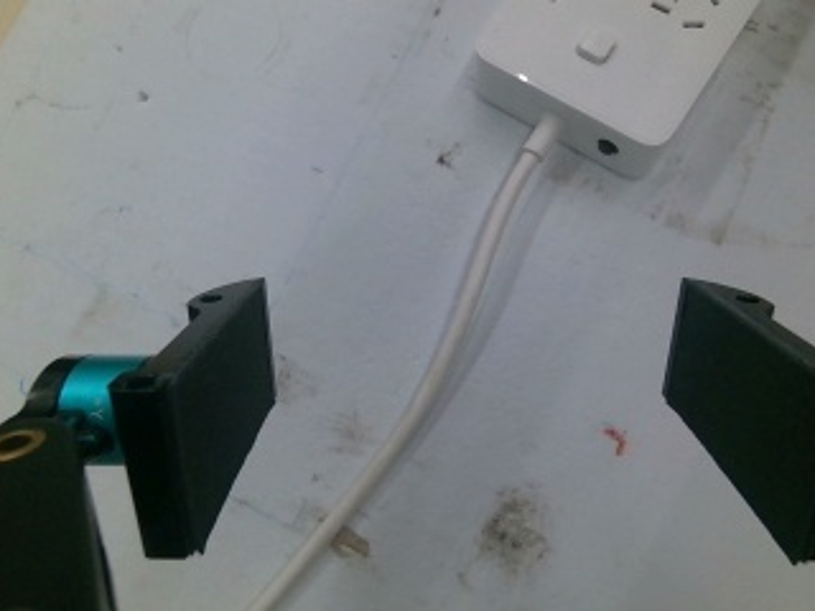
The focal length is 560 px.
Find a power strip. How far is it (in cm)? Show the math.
Position in the image: (604, 62)
Edge pixels: (480, 87), (704, 87)
Size in pixels = 704 − 480 = 224 px
True size ≈ 8.7 cm
Distance = focal length × true size ÷ size in pixels = 560 × 8.7 ÷ 224 = 21.8 cm
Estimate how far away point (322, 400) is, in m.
0.232
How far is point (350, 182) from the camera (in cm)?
24.9
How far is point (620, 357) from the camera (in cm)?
22.0
